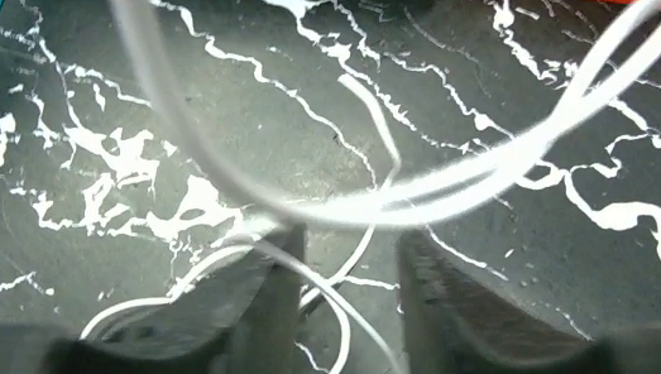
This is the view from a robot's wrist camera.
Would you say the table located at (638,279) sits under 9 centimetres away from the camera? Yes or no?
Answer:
no
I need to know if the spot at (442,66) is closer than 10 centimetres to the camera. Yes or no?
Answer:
no
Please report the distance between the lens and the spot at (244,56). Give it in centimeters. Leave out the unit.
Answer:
23.5
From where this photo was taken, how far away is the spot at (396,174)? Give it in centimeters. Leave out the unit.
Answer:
22.3
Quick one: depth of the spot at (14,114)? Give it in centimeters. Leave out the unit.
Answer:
21.9
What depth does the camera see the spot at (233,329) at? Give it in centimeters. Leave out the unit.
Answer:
8.0
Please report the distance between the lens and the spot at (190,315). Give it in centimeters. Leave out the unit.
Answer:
8.6
